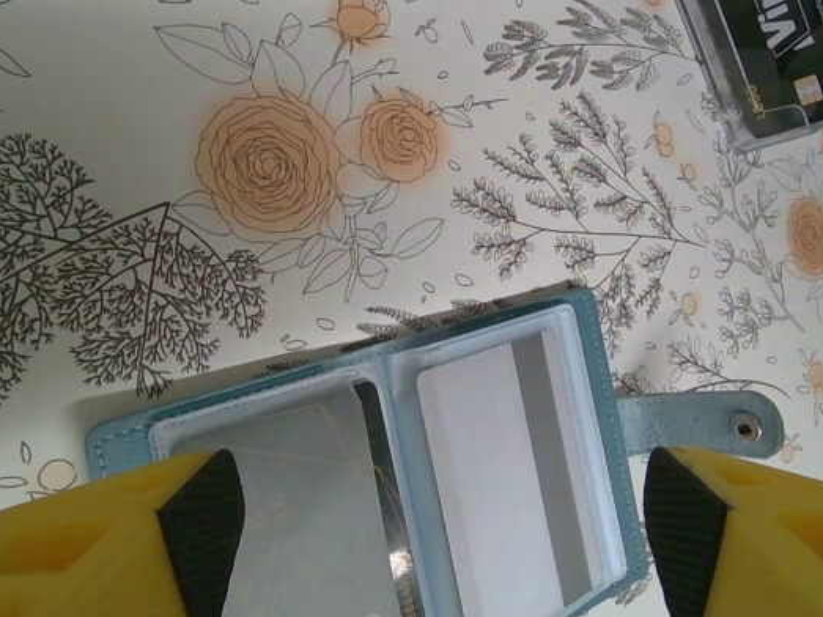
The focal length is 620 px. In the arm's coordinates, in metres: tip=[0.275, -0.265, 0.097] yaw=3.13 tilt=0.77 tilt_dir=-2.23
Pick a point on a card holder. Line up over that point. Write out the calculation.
Card holder: pixel (441, 471)
Spot straight below the gripper: (295, 423)
Error right in the image: about 0.043 m
Error up in the image: about -0.017 m
Image right, in the arm's axes = (cos(yaw), sin(yaw)) = (cos(3.13), sin(3.13)) = (-1.000, 0.012)
Image up, in the arm's axes = (-sin(yaw), cos(yaw)) = (-0.012, -1.000)
Move = error right * image right + error up * image up = 0.043 * (-1.000, 0.012) + (-0.017) * (-0.012, -1.000) = (-0.043, 0.018) m
Target = tip + move = (0.275, -0.265) + (-0.043, 0.018) = (0.232, -0.247) m
Length of the move = sqrt((-0.043)^2 + 0.018^2) = 0.047 m
Lined up before moving (within 0.02 m)? 0.047 >= 0.02, so no
